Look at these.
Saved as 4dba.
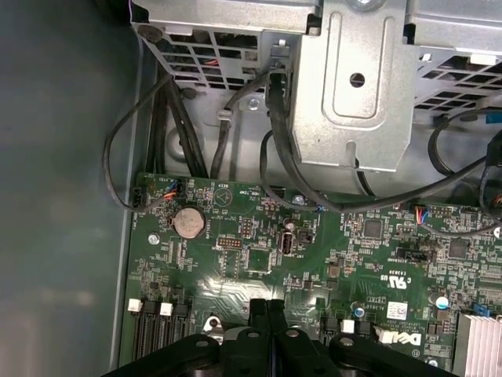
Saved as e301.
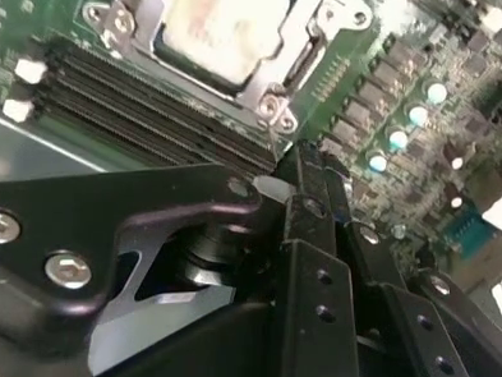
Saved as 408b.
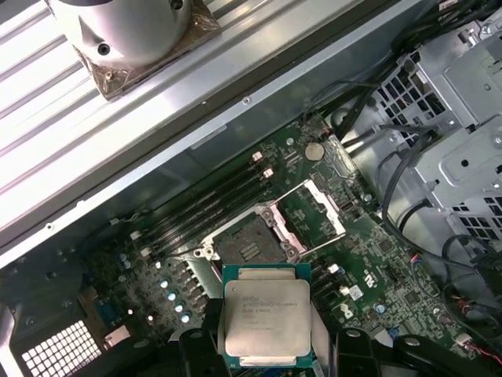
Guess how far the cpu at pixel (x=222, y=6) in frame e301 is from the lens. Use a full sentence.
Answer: The distance between the lens and the cpu at pixel (x=222, y=6) in frame e301 is 7.9 in.
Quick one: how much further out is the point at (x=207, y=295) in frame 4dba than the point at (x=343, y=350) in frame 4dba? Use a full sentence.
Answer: Compared with the point at (x=343, y=350) in frame 4dba, the point at (x=207, y=295) in frame 4dba is farther from the lens by 4.2 in.
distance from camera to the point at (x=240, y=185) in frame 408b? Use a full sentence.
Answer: Judging by eye, the point at (x=240, y=185) in frame 408b is 12.9 in from the camera.
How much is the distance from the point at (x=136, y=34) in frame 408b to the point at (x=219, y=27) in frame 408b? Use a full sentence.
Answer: The point at (x=219, y=27) in frame 408b lies at a distance from the point at (x=136, y=34) in frame 408b of about 3.7 in.
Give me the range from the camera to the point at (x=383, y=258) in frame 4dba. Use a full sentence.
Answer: The camera sees the point at (x=383, y=258) in frame 4dba at a depth of 8.2 in.
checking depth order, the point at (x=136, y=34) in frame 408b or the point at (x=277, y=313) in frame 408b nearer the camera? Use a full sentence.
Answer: Comparing the point at (x=136, y=34) in frame 408b and the point at (x=277, y=313) in frame 408b, the smaller distance from the camera belongs to the point at (x=277, y=313) in frame 408b.
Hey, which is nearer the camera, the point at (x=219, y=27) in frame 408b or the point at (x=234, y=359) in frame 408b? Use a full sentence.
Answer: In the comparison between the point at (x=219, y=27) in frame 408b and the point at (x=234, y=359) in frame 408b, the closer to the camera is the point at (x=234, y=359) in frame 408b.
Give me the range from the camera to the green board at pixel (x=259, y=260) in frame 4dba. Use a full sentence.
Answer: From where the picture was taken, the green board at pixel (x=259, y=260) in frame 4dba is about 8.3 in away.
